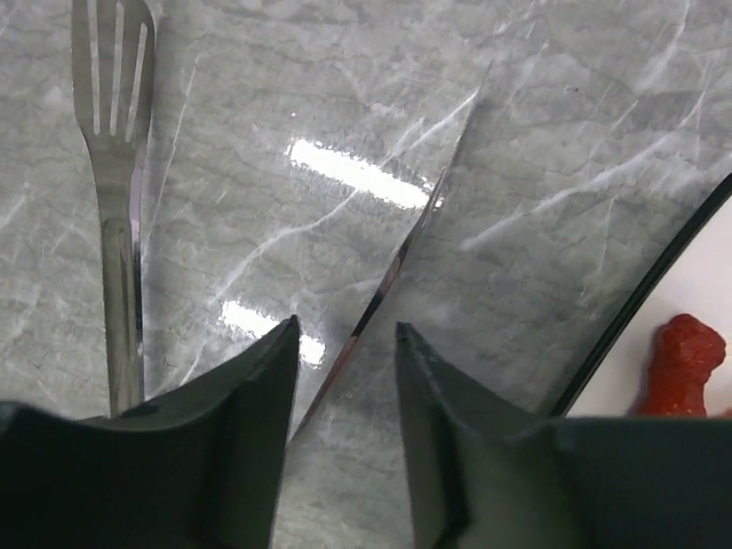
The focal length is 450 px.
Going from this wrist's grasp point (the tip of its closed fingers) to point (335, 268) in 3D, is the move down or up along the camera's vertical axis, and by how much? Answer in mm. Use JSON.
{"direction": "up", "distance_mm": 21}

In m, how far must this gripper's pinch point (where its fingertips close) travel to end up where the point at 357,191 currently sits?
0.055

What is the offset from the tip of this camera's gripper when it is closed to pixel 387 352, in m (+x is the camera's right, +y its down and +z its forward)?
(0.015, 0.012, 0.027)

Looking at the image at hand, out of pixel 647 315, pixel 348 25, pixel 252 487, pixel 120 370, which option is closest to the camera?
pixel 252 487

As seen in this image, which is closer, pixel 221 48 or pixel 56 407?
pixel 221 48

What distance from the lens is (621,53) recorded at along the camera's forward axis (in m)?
0.156

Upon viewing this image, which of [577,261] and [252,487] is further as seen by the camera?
[577,261]

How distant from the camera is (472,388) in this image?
0.296 feet

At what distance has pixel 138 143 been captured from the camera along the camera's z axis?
181 millimetres

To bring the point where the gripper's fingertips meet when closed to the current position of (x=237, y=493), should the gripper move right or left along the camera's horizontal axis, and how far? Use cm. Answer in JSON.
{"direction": "left", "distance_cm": 1.7}

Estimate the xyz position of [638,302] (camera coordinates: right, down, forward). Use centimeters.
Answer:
(9.3, 0.8, 15.0)

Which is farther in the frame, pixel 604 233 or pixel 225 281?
pixel 225 281

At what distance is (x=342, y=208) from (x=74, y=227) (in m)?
0.116

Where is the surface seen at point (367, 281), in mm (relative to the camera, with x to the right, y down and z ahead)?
(1, 2, 175)

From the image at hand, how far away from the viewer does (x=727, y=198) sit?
139 millimetres

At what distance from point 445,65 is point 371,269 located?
0.263ft

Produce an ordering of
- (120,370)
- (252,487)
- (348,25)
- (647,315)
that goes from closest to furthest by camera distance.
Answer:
(252,487) → (647,315) → (348,25) → (120,370)

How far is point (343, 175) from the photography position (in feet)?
0.564

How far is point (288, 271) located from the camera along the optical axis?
178 mm

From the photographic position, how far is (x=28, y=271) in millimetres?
193

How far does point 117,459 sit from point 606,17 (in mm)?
190

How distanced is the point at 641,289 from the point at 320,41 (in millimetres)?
148

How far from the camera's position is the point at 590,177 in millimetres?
161

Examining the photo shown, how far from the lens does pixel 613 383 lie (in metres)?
0.150

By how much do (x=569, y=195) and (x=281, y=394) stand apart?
0.122 metres

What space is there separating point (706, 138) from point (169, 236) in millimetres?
204

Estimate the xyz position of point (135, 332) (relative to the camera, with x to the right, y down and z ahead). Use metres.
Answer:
(-0.095, 0.023, 0.185)
